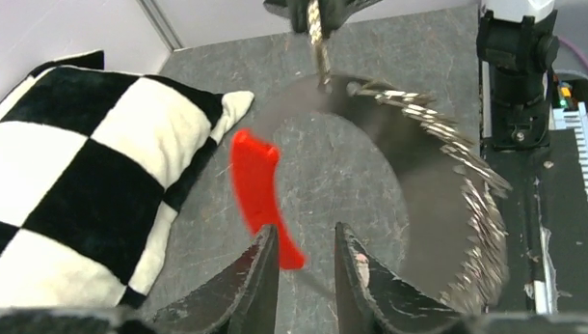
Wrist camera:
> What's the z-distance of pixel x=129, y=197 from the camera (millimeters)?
about 583 mm
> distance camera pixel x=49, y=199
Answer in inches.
about 20.7 in
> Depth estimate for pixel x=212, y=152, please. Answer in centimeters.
about 73.8 cm
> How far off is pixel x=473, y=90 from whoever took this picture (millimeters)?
about 636 mm
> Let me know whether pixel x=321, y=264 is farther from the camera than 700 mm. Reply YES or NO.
NO
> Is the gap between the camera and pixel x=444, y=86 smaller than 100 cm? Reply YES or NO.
YES
